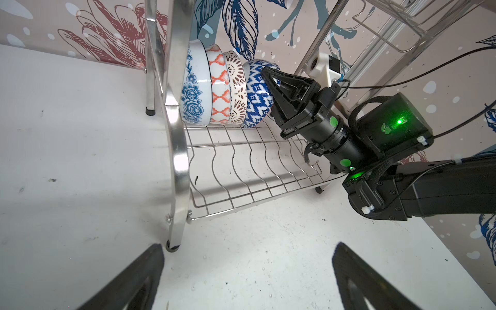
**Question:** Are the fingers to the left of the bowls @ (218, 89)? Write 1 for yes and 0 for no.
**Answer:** 0

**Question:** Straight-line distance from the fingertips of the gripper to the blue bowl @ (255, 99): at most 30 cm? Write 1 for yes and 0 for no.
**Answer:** 1

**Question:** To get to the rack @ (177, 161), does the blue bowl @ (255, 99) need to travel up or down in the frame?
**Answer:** Down.

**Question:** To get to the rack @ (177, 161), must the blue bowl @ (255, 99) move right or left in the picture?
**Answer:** Left.

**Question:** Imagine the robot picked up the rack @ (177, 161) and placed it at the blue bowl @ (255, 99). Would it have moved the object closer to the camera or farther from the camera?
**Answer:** Farther.

